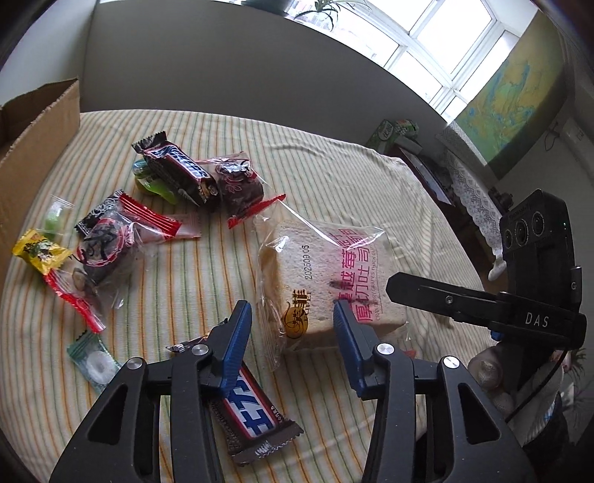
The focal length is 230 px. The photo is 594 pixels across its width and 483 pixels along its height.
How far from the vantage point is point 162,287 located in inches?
4.78

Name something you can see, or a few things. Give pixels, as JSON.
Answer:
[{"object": "cardboard box", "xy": [33, 149]}]

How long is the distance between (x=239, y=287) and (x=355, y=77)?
80.7 cm

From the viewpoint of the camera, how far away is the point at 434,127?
0.871 m

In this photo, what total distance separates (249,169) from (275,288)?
95mm

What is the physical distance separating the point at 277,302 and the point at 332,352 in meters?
0.064

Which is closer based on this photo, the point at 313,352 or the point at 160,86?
the point at 313,352

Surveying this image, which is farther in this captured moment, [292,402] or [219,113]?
[219,113]

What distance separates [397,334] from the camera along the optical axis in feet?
0.569

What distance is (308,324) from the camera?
11.1 cm

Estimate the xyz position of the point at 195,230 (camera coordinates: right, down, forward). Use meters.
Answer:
(-0.069, -0.011, 0.153)

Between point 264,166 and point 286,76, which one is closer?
point 264,166

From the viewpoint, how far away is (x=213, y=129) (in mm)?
232

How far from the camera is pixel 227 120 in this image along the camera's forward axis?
255mm

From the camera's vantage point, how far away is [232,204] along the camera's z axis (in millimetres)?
161

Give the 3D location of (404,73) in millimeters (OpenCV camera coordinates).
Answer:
(879, -1369, 1249)

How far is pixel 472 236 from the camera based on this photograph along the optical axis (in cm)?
117.1

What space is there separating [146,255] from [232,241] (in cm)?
6.4
